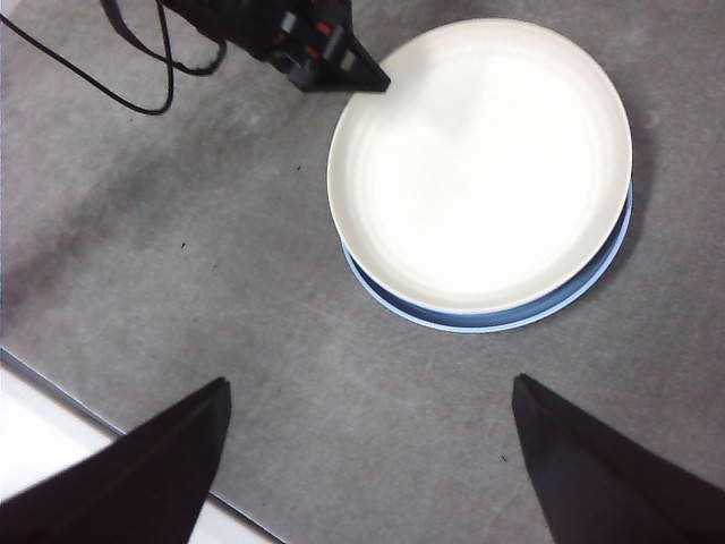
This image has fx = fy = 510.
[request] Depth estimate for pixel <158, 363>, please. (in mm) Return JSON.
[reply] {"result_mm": 407}
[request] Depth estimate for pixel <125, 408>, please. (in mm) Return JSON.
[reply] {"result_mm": 399}
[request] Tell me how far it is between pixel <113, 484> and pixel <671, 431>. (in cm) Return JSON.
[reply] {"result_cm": 30.4}
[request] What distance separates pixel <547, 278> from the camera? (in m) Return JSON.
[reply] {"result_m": 0.325}
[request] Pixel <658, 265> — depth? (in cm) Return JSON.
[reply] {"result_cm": 32.6}
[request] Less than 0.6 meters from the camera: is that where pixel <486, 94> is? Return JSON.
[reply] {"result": true}
